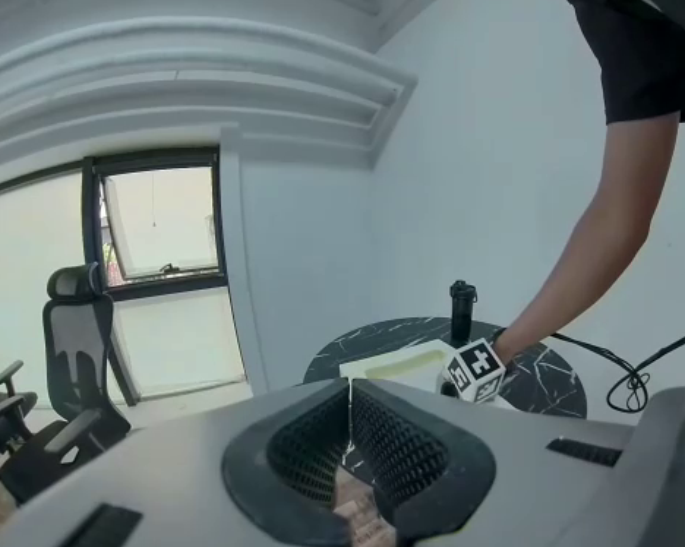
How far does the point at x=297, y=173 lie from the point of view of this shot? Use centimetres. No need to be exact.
130 cm
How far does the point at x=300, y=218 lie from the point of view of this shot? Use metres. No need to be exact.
1.35 m
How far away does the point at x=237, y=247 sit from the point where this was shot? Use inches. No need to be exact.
47 in
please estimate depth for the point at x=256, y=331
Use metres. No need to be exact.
1.29 m
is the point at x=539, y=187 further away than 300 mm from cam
Yes
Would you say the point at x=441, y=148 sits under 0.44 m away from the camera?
No
